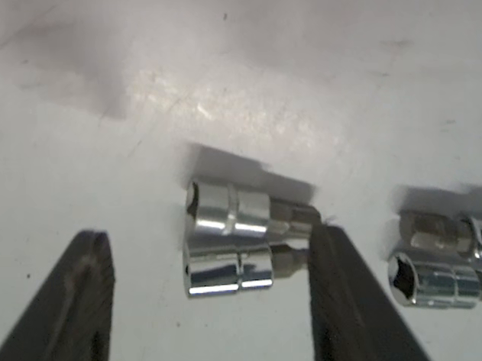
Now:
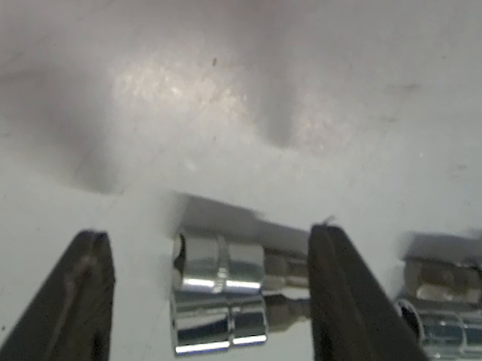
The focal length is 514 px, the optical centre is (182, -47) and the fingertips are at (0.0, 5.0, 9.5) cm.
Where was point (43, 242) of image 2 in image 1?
[67, 187]
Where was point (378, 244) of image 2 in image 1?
[375, 197]
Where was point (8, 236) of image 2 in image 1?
[36, 183]
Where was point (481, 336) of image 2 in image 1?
[472, 287]
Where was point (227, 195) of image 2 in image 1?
[236, 146]
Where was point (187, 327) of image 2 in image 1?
[199, 270]
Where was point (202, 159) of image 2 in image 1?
[213, 110]
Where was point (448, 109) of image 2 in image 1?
[435, 65]
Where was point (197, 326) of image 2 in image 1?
[209, 269]
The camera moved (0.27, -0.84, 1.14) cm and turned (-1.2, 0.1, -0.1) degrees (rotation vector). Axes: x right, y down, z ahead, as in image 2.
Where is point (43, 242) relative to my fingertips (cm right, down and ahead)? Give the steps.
Same point in image 1: (67, 187)
Lens distortion: small
With the camera's turn undone = (67, 187) rotated by (1.2, -0.1, 0.1) degrees = (67, 174)
Parallax in y = 174 - 242 = -68 px
Pixels from centre = 174 - (-47) = 221 px
Depth = (focal length × move down - pixels from centre × move ahead) / parallax = (514 × (-0.84) - 221 × 1.14) / (-68) = (-431.76 - 251.94) / (-68) = -683.7 / (-68) = 10.1 cm
Right of the camera ≈ -2.7 cm
Down from the camera ≈ 5.3 cm
From the fingertips = (right, down, depth) - fingertips = (-2.7, 5.3, 10.1) - (0.0, 5.0, 9.5) = (-2.7, 0.3, 0.6) cm
Between the fingers? maybe
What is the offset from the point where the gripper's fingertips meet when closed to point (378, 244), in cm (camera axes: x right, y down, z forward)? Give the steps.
Same point in image 1: (375, 197)
Lens distortion: small
With the camera's turn undone = (375, 197) rotated by (1.2, -0.1, 0.1) degrees = (372, 184)
Parallax in y = 184 - 244 = -60 px
Pixels from centre = 184 - (-47) = 231 px
Depth = (focal length × move down - pixels from centre × move ahead) / parallax = (514 × (-0.84) - 231 × 1.14) / (-60) = (-431.76 - 263.34) / (-60) = -695.1 / (-60) = 11.6 cm
Right of the camera ≈ 4.4 cm
Down from the camera ≈ 6.2 cm
From the fingertips = (right, down, depth) - fingertips = (4.4, 6.2, 11.6) - (0.0, 5.0, 9.5) = (4.4, 1.2, 2.1) cm
Between the fingers? no
